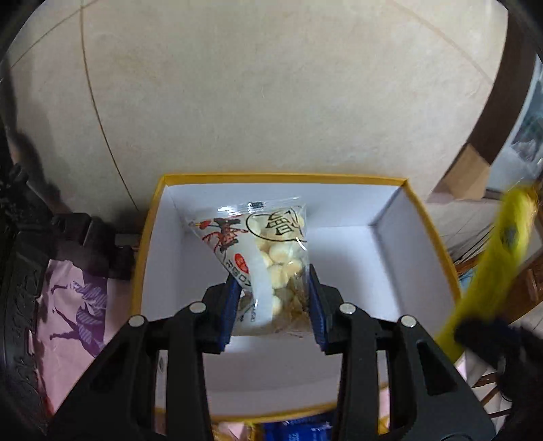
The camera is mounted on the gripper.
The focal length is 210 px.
distance camera the point at (166, 310) approx. 18 cm
How much distance separates the camera from the point at (180, 132)? approx. 17 cm
So which is further, the point at (192, 92) or the point at (230, 117)? the point at (230, 117)
Depth reading at the point at (119, 299)? approx. 22 cm
Determine whether the point at (431, 224) is positioned at a distance of less than 30 cm from the camera. (Y/N) Y
